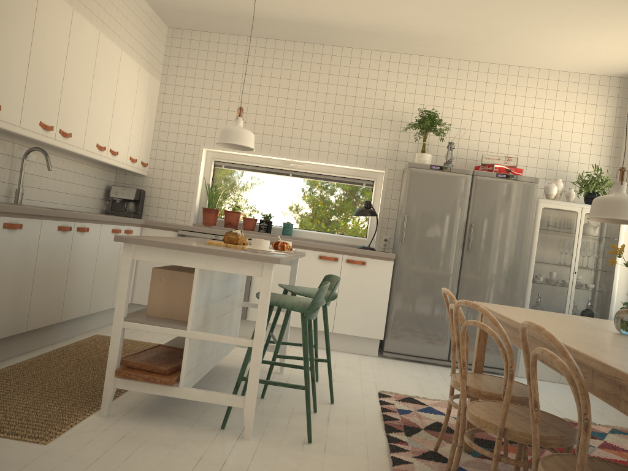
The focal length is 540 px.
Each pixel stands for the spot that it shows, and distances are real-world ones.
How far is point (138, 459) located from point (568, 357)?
5.53ft

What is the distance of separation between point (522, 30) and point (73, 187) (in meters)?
4.03

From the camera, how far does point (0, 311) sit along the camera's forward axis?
120 inches

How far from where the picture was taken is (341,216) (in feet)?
18.2

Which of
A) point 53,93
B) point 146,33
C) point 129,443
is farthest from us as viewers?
point 146,33

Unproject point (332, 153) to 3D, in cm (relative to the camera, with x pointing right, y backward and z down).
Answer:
(19, -539, -77)

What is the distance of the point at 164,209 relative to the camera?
216 inches

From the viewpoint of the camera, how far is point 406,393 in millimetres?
3746

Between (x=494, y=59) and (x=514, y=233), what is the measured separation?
1.72 m

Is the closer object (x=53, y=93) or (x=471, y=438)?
(x=471, y=438)

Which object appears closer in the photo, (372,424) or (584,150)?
(372,424)

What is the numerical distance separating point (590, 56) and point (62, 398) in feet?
16.0

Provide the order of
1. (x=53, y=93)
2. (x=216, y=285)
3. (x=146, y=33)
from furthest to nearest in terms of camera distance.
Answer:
(x=146, y=33) > (x=53, y=93) > (x=216, y=285)

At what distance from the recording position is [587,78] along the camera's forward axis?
17.2ft

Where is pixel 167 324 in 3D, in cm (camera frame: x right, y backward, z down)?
(-70, -258, 44)

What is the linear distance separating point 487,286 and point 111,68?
12.0 feet

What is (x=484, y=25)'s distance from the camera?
14.7ft

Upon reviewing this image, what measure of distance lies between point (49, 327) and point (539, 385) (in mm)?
3859

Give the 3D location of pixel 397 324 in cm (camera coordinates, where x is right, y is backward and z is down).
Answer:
(73, -481, 82)

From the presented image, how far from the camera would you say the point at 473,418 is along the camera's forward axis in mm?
1968

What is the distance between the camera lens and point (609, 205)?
2.30 metres

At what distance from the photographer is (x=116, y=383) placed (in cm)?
258

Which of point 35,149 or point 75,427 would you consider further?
point 35,149
